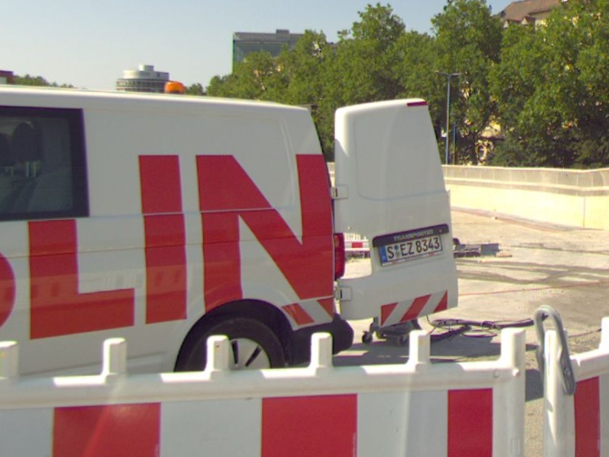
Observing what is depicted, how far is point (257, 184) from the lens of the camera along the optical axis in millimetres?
5269

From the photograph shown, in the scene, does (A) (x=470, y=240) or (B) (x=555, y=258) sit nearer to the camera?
(B) (x=555, y=258)

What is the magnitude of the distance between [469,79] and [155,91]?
70594mm

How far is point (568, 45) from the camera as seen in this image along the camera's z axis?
201ft

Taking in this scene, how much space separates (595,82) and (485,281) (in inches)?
2026

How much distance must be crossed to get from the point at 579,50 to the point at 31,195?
5891cm

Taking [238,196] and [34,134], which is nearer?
[34,134]

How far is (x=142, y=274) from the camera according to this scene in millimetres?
4826

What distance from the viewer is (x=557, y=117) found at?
201ft

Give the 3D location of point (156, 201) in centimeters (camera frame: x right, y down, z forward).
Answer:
(-82, -15, 492)

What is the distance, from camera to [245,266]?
5186 millimetres

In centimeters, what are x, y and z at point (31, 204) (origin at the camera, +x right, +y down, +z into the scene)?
(-140, -13, 463)

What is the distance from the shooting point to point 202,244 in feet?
16.5

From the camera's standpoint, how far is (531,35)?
222ft

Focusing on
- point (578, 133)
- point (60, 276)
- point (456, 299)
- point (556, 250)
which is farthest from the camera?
point (578, 133)

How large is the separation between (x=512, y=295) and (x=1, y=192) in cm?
677

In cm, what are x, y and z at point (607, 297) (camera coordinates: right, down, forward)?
(365, 81, 980)

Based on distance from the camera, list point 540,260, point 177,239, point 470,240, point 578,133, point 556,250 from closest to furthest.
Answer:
point 177,239, point 540,260, point 556,250, point 470,240, point 578,133

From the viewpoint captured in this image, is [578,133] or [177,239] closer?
[177,239]

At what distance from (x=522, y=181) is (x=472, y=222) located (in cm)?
712

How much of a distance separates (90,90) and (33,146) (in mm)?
434

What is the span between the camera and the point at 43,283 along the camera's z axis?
14.9ft

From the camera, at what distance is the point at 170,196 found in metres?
4.98
